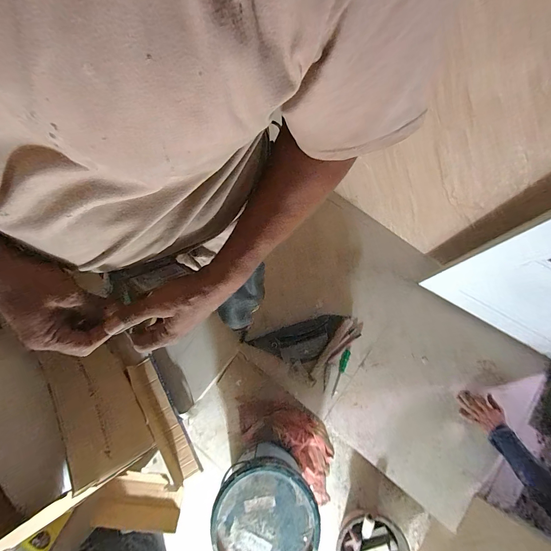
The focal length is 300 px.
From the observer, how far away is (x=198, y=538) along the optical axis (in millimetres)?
1256

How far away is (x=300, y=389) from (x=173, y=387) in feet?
1.607

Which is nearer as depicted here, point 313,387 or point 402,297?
point 313,387

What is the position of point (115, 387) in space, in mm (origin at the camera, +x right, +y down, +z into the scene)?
(-557, 388, 1070)

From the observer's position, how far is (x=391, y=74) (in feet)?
0.693

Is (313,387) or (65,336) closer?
(65,336)

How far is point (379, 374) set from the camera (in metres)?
1.240

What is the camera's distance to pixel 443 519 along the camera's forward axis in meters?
1.122

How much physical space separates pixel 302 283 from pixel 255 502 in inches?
30.27

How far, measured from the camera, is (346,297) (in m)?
1.298

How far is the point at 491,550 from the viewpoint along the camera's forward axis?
3.315ft

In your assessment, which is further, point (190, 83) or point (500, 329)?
point (500, 329)

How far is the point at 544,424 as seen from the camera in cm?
119.1

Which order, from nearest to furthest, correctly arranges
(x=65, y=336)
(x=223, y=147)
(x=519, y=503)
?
(x=223, y=147), (x=65, y=336), (x=519, y=503)

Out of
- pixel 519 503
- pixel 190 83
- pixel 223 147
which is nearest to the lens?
pixel 190 83

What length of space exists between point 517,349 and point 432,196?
72.9cm

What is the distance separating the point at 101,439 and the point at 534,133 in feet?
4.295

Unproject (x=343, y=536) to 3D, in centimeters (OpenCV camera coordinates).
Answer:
(23.5, 90.1, 109.5)

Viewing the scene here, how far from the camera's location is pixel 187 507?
1309 mm

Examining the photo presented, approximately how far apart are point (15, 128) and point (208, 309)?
23.5cm

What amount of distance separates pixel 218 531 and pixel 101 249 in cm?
94.2

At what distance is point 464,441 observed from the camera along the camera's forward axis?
1169 millimetres

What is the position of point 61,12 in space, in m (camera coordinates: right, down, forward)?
(-0.089, -0.110, 0.122)
